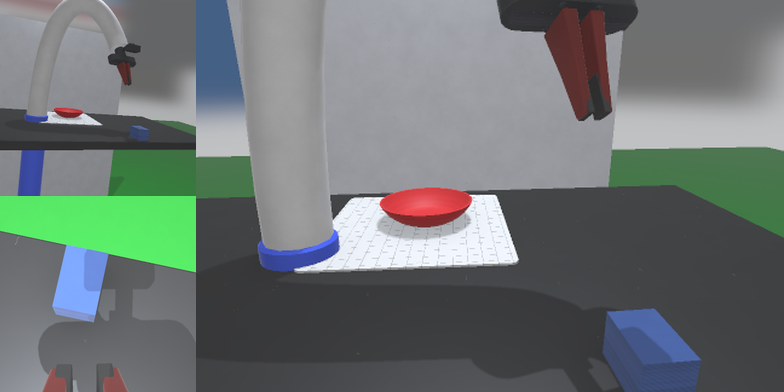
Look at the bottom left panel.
The TCP must translate sideways to align with the block, by 0.2cm left.
